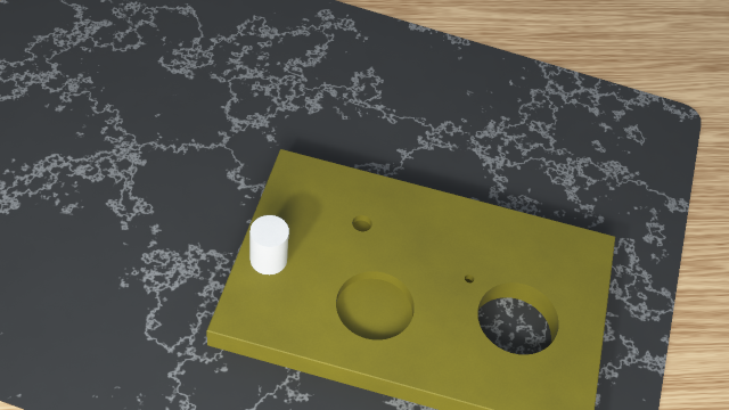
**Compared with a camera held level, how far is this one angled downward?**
54°

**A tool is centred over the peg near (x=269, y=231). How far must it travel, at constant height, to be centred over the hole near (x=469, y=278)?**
11.3 centimeters

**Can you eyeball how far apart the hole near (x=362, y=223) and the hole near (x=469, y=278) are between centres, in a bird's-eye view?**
6.9 centimeters

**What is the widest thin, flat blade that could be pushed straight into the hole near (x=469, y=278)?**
0.5 centimeters

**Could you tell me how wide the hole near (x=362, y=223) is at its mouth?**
1.1 centimeters

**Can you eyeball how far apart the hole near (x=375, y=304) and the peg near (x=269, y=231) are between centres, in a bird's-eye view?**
6.5 centimeters

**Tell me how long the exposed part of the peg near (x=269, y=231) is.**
2.8 centimeters

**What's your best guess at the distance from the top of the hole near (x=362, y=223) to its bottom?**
0.5 centimeters

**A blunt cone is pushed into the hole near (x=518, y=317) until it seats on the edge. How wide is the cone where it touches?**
4.5 centimeters

